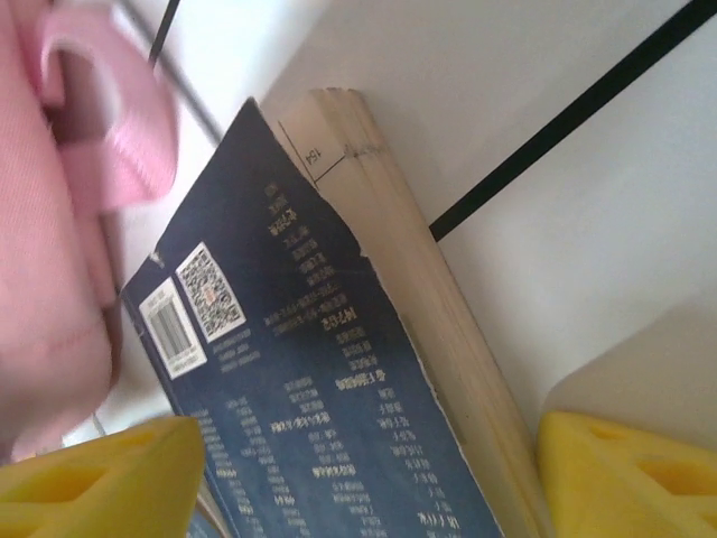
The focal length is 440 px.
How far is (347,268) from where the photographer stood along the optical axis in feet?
0.295

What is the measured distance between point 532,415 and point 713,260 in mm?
45

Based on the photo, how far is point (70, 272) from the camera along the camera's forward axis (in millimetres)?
173

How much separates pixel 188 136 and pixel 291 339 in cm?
7.6

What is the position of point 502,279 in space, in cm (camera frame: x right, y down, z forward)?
(3.0, 0.1, 9.1)

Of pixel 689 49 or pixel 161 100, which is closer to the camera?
pixel 689 49

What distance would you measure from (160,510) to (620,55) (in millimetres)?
107

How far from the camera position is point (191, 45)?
12.7 cm

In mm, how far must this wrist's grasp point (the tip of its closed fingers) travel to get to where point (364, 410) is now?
7

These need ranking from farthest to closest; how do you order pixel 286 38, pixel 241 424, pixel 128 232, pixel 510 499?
pixel 128 232
pixel 241 424
pixel 286 38
pixel 510 499

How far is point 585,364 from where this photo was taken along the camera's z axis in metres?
0.086

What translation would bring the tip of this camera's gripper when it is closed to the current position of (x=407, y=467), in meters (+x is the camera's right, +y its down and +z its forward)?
(0.008, 0.007, 0.002)

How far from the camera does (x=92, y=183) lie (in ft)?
0.535

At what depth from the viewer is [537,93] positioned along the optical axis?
0.258 ft

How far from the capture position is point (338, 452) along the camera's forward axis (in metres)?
0.107

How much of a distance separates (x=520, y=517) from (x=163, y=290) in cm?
11.6

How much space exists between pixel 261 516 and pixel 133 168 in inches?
4.81

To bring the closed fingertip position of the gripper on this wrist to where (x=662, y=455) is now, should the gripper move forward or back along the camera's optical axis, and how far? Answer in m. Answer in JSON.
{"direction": "back", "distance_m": 0.023}

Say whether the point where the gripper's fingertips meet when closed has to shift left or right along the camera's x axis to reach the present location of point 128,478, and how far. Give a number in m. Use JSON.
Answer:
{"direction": "left", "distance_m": 0.037}

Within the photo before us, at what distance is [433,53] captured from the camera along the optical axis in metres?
0.088

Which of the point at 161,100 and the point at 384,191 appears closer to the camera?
the point at 384,191

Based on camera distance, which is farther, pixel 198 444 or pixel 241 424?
pixel 241 424

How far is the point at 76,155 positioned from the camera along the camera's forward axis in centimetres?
16.2

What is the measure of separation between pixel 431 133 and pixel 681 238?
49 millimetres

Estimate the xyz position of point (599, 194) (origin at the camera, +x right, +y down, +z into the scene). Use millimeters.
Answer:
(42, -14, 77)

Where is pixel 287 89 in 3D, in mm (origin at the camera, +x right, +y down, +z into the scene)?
(-18, -46, 111)

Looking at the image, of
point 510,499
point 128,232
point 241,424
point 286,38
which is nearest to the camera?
point 510,499
